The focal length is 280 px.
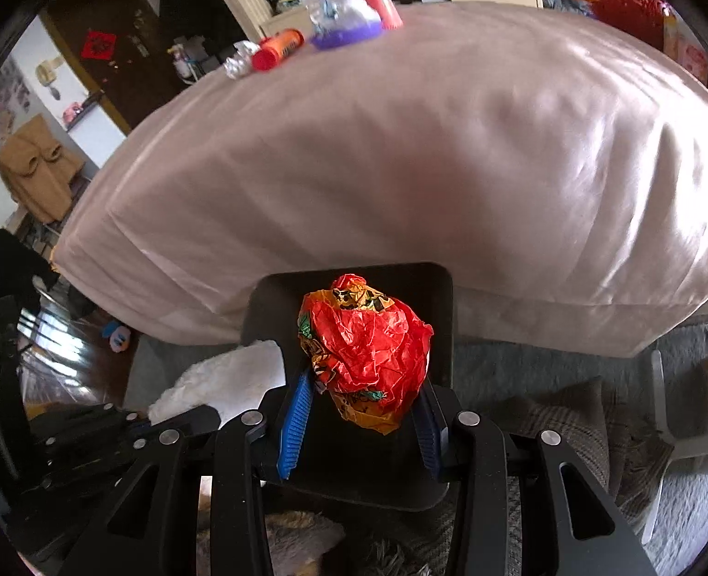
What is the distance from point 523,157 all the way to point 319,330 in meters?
0.120

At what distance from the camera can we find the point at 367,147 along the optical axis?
0.123m

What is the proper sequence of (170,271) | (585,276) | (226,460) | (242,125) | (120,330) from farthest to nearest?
1. (120,330)
2. (170,271)
3. (585,276)
4. (242,125)
5. (226,460)

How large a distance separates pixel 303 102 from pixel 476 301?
0.211 m

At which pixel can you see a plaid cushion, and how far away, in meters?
(564, 426), 0.212 meters

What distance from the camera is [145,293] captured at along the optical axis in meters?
0.304

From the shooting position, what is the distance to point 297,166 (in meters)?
0.140

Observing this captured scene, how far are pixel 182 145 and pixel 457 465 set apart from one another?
242 mm

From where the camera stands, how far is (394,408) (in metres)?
0.096

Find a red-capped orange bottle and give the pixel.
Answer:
(277,50)

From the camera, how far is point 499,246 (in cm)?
16.3

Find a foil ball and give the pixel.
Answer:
(240, 59)

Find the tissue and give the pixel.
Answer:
(229, 380)

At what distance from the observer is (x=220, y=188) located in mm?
158

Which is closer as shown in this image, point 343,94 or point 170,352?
point 343,94

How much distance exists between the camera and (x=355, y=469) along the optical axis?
0.175 meters

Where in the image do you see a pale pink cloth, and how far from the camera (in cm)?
(404, 176), 13.5 cm

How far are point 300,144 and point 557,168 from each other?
12.8cm

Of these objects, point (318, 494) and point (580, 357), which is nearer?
point (318, 494)

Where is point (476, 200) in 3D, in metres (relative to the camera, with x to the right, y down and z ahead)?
(0.064, -0.046, 0.136)

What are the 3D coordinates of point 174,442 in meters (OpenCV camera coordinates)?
(-0.052, 0.044, 0.060)

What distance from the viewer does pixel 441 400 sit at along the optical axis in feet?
0.286
